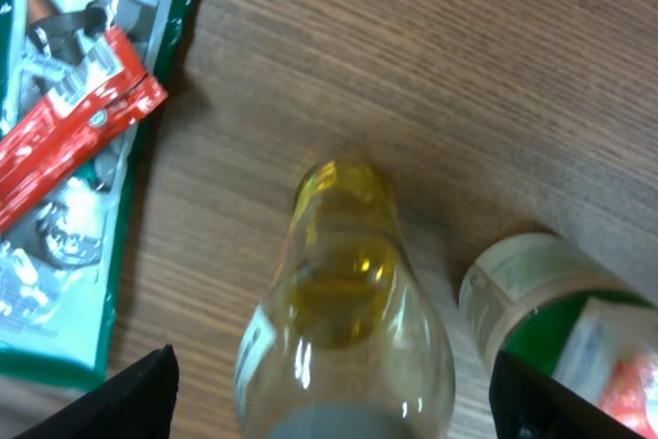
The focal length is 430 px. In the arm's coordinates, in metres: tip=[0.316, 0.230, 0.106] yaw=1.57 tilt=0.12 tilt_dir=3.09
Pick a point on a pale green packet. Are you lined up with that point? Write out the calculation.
Pale green packet: pixel (18, 320)
Going straight down, the gripper lands at: (333, 212)
Gap right in the picture: about -0.162 m
Gap up in the picture: about -0.056 m
Picture right, in the arm's axes = (cos(yaw), sin(yaw)) = (cos(1.57), sin(1.57)) = (0.001, 1.000)
Picture up, in the arm's axes = (-sin(yaw), cos(yaw)) = (-1.000, 0.001)
Move = gap right * picture right + gap up * picture up = -0.162 * (0.001, 1.000) + (-0.056) * (-1.000, 0.001) = (0.056, -0.162) m
Target = tip + move = (0.316, 0.230) + (0.056, -0.162) = (0.372, 0.068) m
Length of the move = sqrt(0.056^2 + (-0.162)^2) = 0.171 m
Lined up (within 0.02 m)? 0.171 >= 0.02, so no
